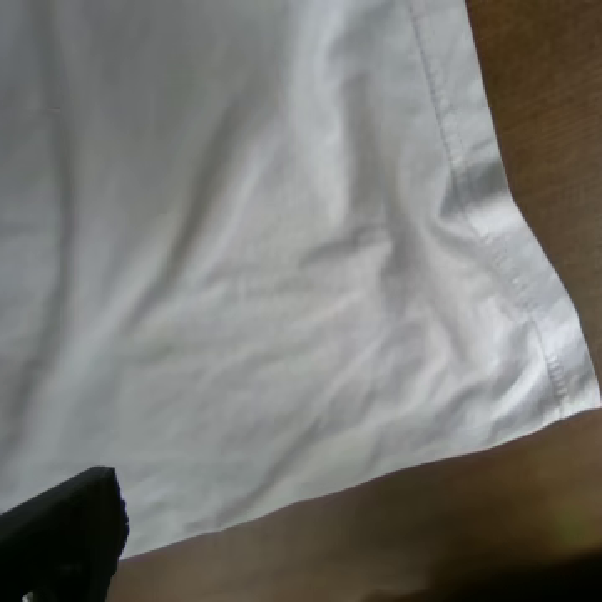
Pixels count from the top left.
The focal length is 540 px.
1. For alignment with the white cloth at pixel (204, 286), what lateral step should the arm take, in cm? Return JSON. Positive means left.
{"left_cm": 8.1}
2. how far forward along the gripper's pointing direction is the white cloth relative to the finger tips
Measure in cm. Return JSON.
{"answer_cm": 16.0}
